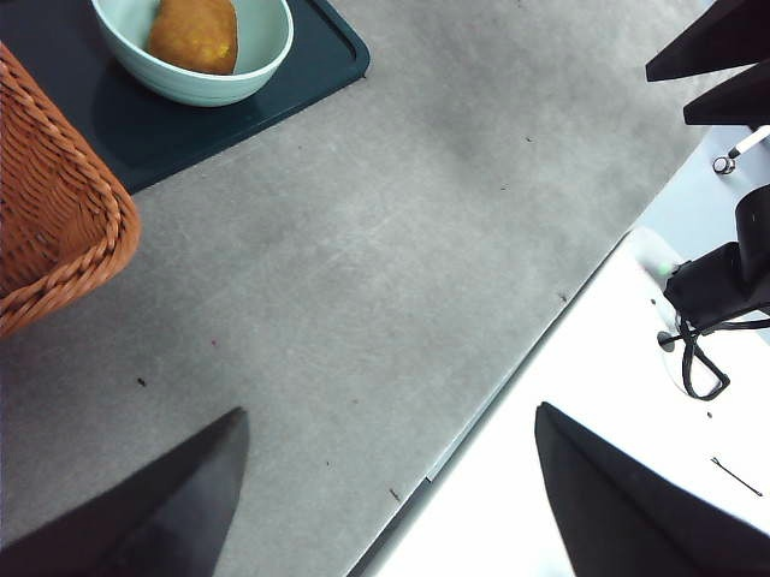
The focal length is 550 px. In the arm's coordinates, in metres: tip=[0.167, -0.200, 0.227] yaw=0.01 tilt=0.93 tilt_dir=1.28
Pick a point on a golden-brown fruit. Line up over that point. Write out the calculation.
Golden-brown fruit: at (194, 35)
Spot straight below the gripper: (255, 524)
Gap right in the picture ~ -0.080 m
Gap up in the picture ~ 0.273 m
Picture right, in the arm's axes = (cos(yaw), sin(yaw)) = (cos(0.01), sin(0.01)) = (1.000, 0.010)
Picture up, in the arm's axes = (-sin(yaw), cos(yaw)) = (-0.010, 1.000)
Move = gap right * picture right + gap up * picture up = -0.080 * (1.000, 0.010) + 0.273 * (-0.010, 1.000) = (-0.083, 0.272) m
Goal = tip + move = (0.167, -0.200) + (-0.083, 0.272) = (0.084, 0.072) m
Distance to move = sqrt((-0.083)**2 + 0.272**2) = 0.284 m
Lined up to begin with (within 0.02 m)? 0.284 >= 0.02, so no
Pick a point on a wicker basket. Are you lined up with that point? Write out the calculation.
Wicker basket: at (70, 227)
Spot straight below the gripper: (255, 524)
Gap right in the picture ~ -0.116 m
Gap up in the picture ~ 0.129 m
Picture right, in the arm's axes = (cos(yaw), sin(yaw)) = (cos(0.01), sin(0.01)) = (1.000, 0.010)
Picture up, in the arm's axes = (-sin(yaw), cos(yaw)) = (-0.010, 1.000)
Move = gap right * picture right + gap up * picture up = -0.116 * (1.000, 0.010) + 0.129 * (-0.010, 1.000) = (-0.117, 0.128) m
Goal = tip + move = (0.167, -0.200) + (-0.117, 0.128) = (0.050, -0.072) m
Distance to move = sqrt((-0.117)**2 + 0.128**2) = 0.173 m
Lined up (within 0.02 m)? 0.173 >= 0.02, so no
